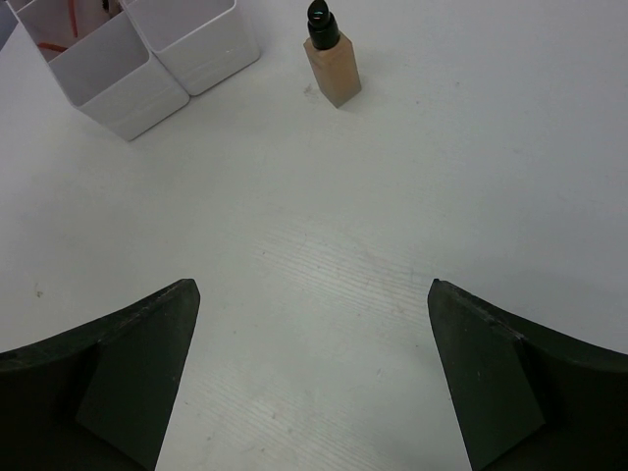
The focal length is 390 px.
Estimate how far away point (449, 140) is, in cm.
34.0
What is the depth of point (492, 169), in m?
0.323
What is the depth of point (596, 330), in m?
0.273
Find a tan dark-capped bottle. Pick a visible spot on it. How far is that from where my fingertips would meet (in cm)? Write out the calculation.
Where the fingertips would meet: at (310, 288), depth ~ 14.9 cm
Tan dark-capped bottle: at (331, 64), depth ~ 32.4 cm
Forward = object depth - fingertip depth = 32.4 - 14.9 = 17.5 cm
Right of the fingertips ~ 1.7 cm
Down from the fingertips ~ -16.3 cm
Total distance = sqrt(forward**2 + right**2 + down**2) = sqrt(17.5**2 + 1.7**2 + (-16.3)**2) = 24.0 cm
